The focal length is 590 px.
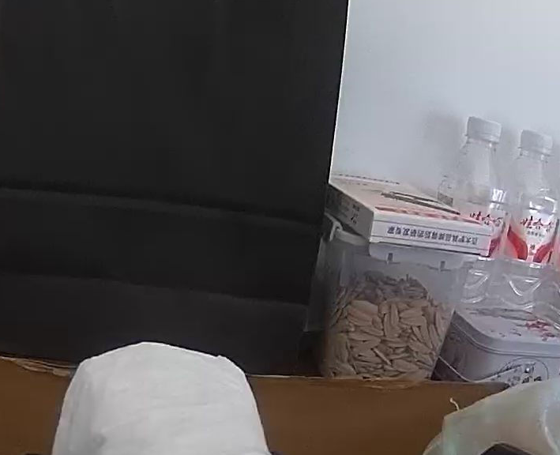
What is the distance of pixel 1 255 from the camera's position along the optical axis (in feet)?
1.318

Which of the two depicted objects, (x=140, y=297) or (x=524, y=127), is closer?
(x=140, y=297)

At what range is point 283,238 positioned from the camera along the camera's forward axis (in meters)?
0.427

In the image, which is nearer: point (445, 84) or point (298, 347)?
point (298, 347)

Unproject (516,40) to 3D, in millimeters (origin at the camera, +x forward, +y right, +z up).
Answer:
(543, 244, 192)

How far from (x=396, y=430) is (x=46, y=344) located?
0.267m

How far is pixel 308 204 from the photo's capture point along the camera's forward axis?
0.423 meters

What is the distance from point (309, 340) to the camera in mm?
482

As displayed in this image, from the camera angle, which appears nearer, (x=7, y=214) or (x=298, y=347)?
(x=7, y=214)

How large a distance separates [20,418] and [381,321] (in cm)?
27.6

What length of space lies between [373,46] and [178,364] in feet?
1.465

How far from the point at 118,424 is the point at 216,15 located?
1.104ft

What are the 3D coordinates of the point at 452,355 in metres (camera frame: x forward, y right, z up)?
(0.483, 0.151, -0.103)

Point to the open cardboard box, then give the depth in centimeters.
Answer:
(347, 419), 31.4 centimeters

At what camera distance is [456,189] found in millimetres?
531

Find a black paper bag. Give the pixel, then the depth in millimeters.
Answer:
[157, 142], 406 millimeters

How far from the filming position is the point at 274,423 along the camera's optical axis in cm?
30.3

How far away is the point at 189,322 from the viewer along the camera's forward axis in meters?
0.432

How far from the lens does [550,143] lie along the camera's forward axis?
53.5 cm
